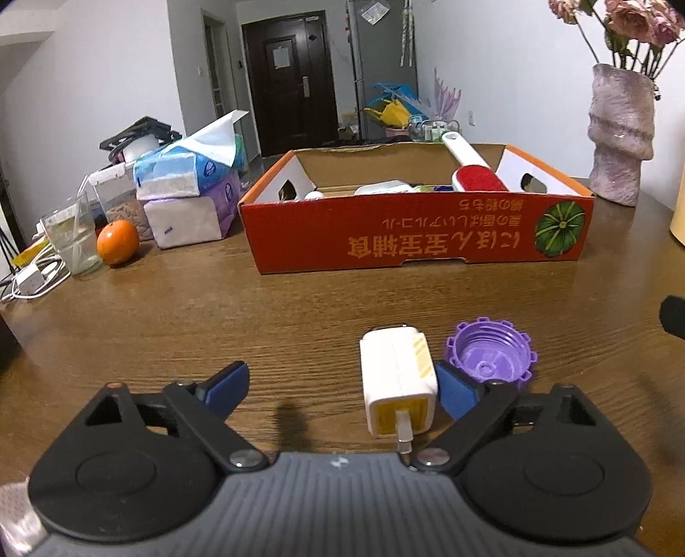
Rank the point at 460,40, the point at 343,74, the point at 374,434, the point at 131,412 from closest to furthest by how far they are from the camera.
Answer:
the point at 131,412 → the point at 374,434 → the point at 460,40 → the point at 343,74

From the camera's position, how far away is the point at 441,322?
0.217m

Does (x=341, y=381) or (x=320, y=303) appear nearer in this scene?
(x=341, y=381)

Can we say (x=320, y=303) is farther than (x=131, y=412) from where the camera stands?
Yes

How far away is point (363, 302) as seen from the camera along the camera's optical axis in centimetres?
24.4

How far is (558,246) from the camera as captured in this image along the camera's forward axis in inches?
9.90

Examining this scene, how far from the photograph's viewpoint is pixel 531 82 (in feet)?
2.882

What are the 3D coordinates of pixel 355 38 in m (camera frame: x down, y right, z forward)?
(-2.118, 0.127, 2.149)

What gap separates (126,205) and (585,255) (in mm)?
586

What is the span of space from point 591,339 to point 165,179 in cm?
44.6

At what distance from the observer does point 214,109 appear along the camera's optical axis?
2.771m

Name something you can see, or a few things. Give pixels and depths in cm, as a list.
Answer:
- wooden table (171, 309): 26.4 cm
- red cardboard box (420, 240): 26.0 cm
- white charger plug (398, 377): 13.6 cm
- purple cap (490, 354): 17.0 cm

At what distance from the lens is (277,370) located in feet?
0.645

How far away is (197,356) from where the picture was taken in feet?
0.696

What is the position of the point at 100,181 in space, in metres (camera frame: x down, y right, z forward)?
(-0.147, -0.341, 0.342)

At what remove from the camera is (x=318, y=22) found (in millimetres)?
3236

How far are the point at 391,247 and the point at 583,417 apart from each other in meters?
0.211

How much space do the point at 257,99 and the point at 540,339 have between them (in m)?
4.680
